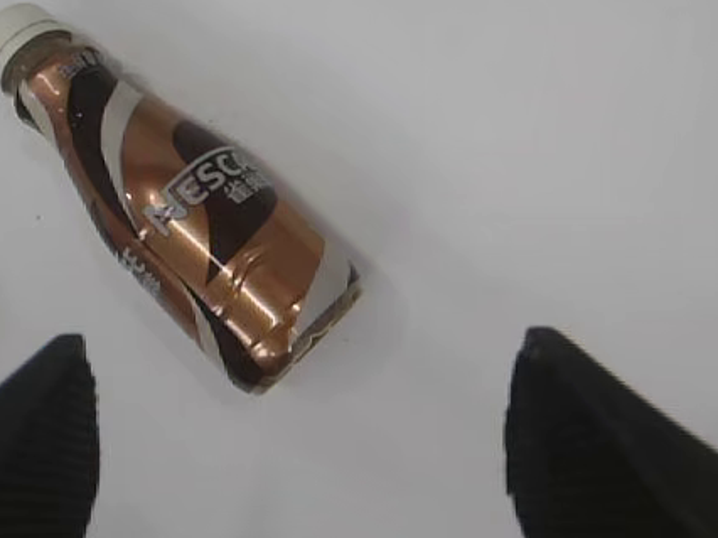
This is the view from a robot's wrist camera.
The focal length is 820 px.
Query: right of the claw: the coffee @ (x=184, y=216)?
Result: nope
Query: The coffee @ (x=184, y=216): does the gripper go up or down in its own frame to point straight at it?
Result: down
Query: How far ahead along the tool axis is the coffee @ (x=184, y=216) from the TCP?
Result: ~14.0 cm
